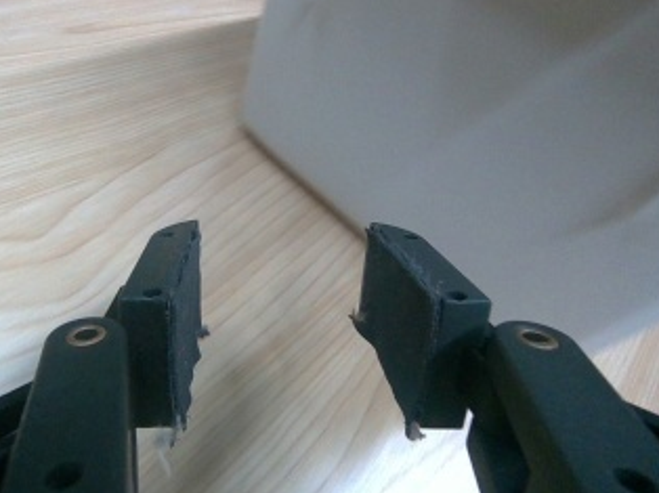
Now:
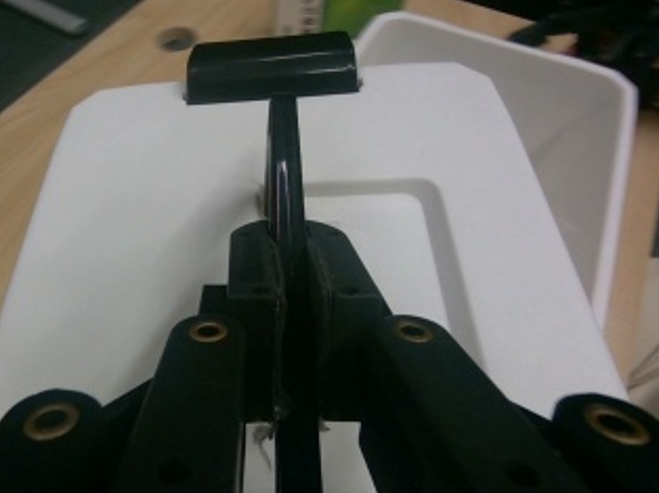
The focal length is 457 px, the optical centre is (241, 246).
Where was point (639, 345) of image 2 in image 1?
out of view
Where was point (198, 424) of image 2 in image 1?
on the gripper
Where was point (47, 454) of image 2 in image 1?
on the gripper
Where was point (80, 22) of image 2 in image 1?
out of view
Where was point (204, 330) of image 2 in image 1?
on the gripper
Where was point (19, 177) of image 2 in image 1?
out of view
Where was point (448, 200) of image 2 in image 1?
out of view
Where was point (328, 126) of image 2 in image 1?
out of view
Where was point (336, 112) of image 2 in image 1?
out of view
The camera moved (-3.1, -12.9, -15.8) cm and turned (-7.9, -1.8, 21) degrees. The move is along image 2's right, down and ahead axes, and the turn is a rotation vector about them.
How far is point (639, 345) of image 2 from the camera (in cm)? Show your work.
Same point in image 1: out of view, so can't triangulate
Estimated depth ~ 37.8 cm
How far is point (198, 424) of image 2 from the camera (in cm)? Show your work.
Same point in image 1: it moves with the camera, so can't triangulate
Estimated depth ~ 5.4 cm
